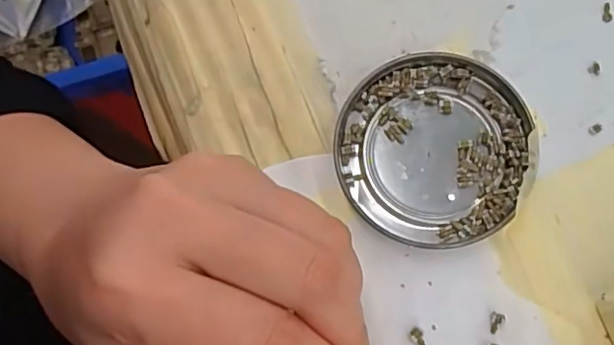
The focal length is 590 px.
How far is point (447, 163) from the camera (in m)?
0.236
